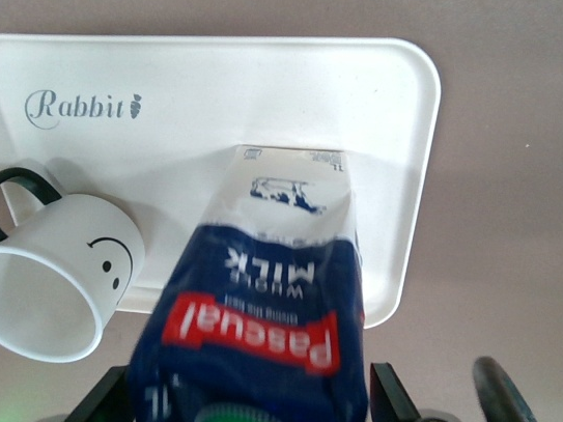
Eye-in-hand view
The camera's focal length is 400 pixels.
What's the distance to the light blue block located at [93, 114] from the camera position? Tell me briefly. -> No light blue block in view, so I can't say.
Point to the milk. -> [265, 326]
